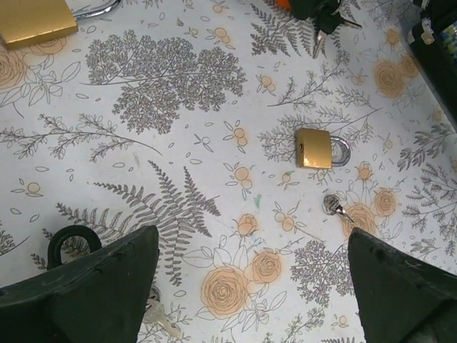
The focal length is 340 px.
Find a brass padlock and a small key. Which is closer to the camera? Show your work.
Brass padlock: pixel (313, 140), depth ≈ 31.7 cm
Small key: pixel (154, 314), depth ≈ 25.3 cm
Depths: 25.3 < 31.7
Closer: small key
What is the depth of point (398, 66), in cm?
39.1
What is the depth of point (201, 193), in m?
0.281
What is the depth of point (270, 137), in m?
0.313
